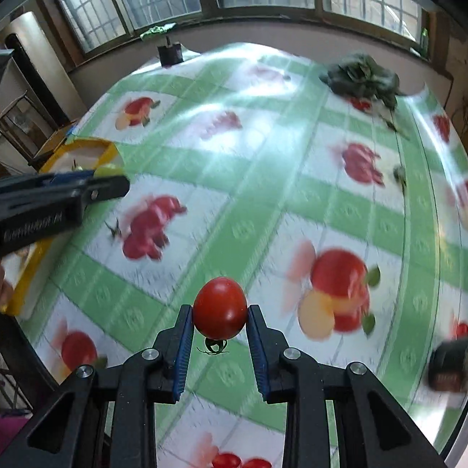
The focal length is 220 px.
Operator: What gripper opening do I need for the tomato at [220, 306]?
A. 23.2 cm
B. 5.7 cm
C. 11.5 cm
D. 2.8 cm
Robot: D
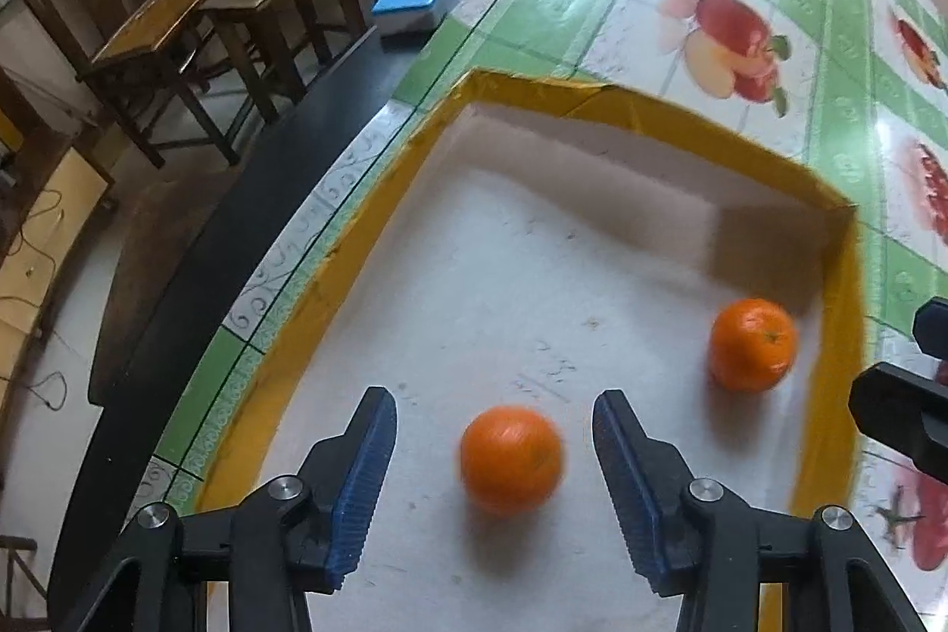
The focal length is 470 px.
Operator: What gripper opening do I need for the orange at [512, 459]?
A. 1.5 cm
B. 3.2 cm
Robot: B
